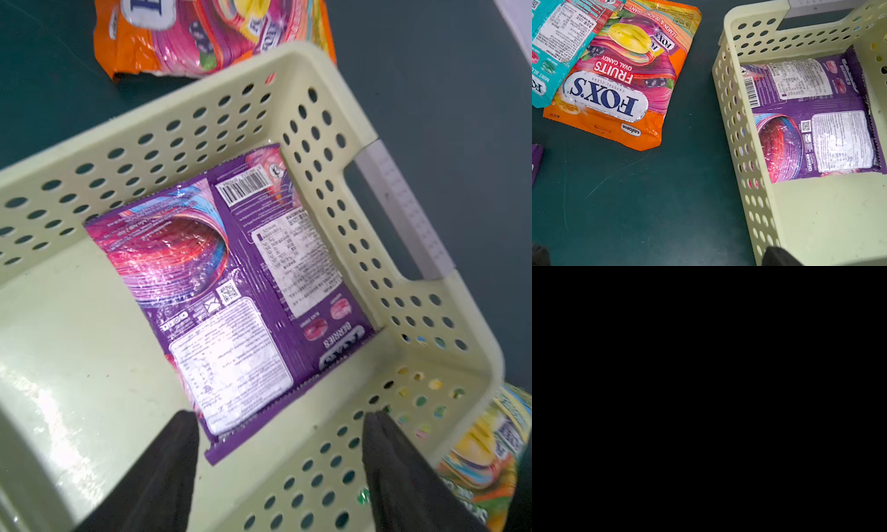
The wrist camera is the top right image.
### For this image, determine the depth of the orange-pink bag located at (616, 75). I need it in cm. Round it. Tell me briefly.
Close to 23 cm.

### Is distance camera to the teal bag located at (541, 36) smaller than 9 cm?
Nope

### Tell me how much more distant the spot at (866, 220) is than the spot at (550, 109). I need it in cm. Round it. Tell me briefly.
It's 6 cm farther away.

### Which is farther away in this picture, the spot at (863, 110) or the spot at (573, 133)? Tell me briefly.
The spot at (863, 110), I'd say.

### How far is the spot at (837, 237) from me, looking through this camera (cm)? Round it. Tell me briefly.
It's roughly 28 cm from the lens.

